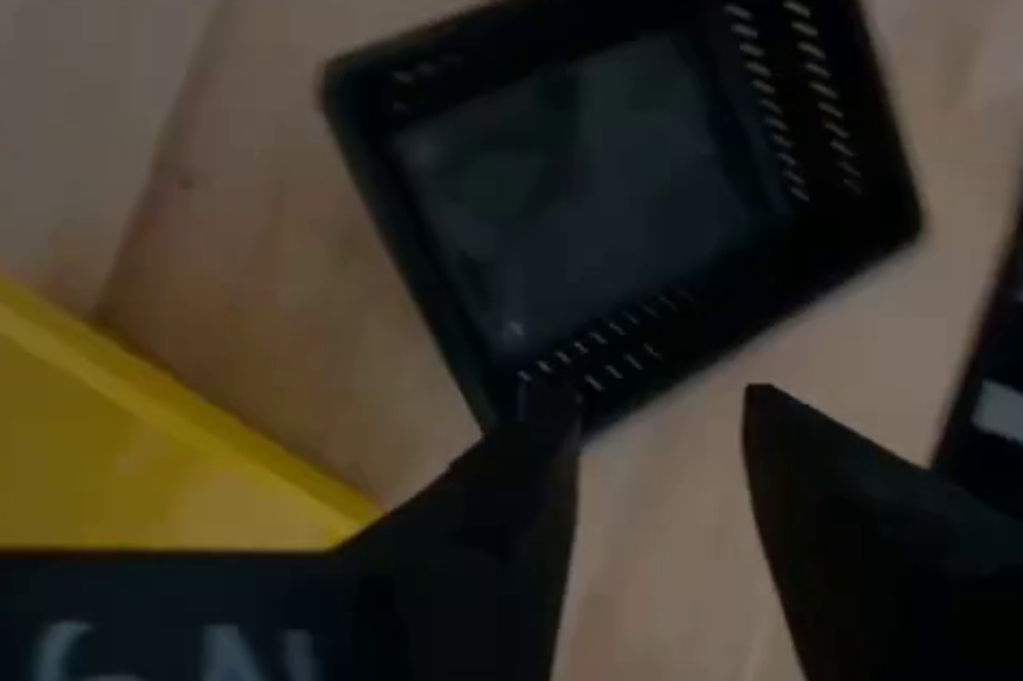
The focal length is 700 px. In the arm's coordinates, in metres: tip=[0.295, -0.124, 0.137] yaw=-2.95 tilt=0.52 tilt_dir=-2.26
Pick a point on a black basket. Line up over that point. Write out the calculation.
Black basket: pixel (719, 18)
Going straight down, the gripper lands at: (469, 346)
Error right in the image ≈ 0.091 m
Error up in the image ≈ 0.120 m
Image right, in the arm's axes = (cos(yaw), sin(yaw)) = (cos(-2.95), sin(-2.95)) = (-0.982, -0.190)
Image up, in the arm's axes = (-sin(yaw), cos(yaw)) = (0.190, -0.982)
Move = error right × image right + error up × image up = 0.091 × (-0.982, -0.190) + 0.120 × (0.190, -0.982) = (-0.067, -0.135) m
Goal = tip + move = (0.295, -0.124) + (-0.067, -0.135) = (0.228, -0.259) m
Length of the move = √((-0.067)² + (-0.135)²) = 0.151 m
Lined up to begin with (within 0.02 m)? 0.151 ≥ 0.02, so no
